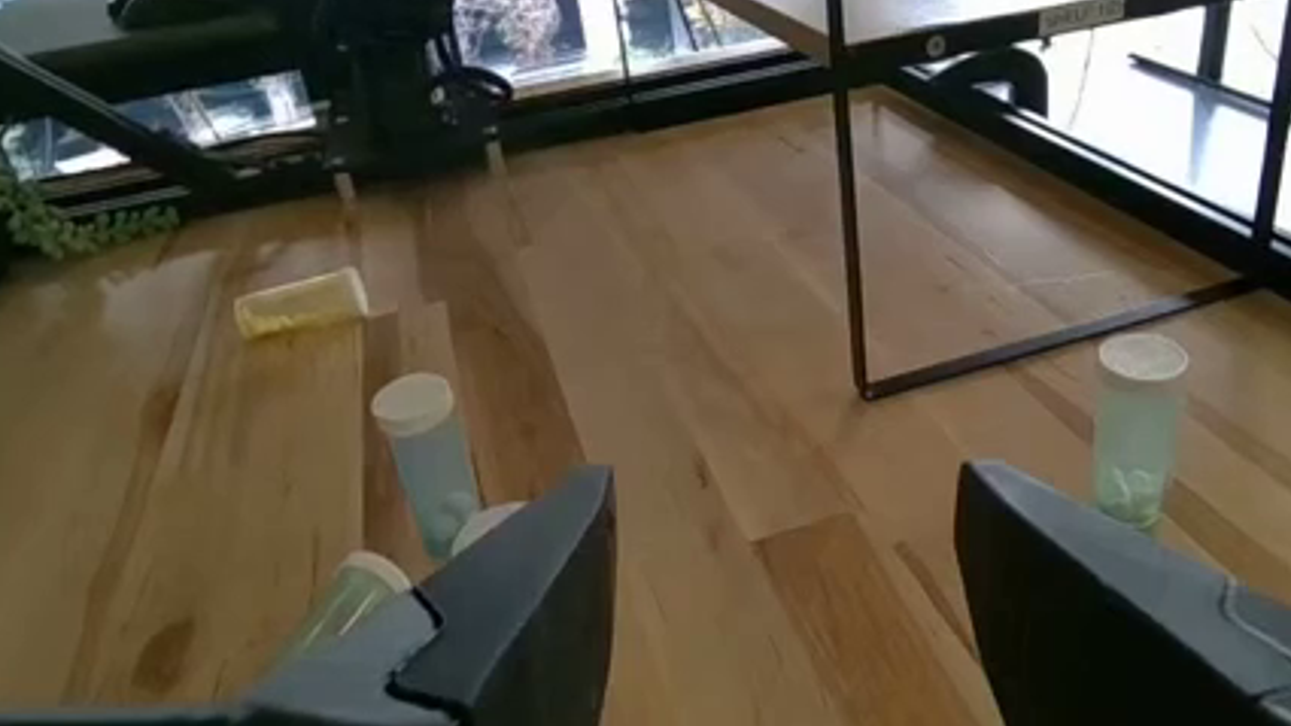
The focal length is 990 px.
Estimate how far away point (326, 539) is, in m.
0.369
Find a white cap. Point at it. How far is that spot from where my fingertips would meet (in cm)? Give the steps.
Where the fingertips would meet: at (805, 499), depth ≈ 10.9 cm
White cap: at (417, 402), depth ≈ 33.1 cm
Ahead = object depth - fingertip depth = 33.1 - 10.9 = 22.2 cm
Right of the fingertips ≈ -10.9 cm
Down from the fingertips ≈ 0.5 cm
Total distance = √(ahead² + right² + down²) = √(22.2² + (-10.9)² + 0.5²) = 24.7 cm
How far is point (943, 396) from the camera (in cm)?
40.6
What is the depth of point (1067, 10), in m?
0.357
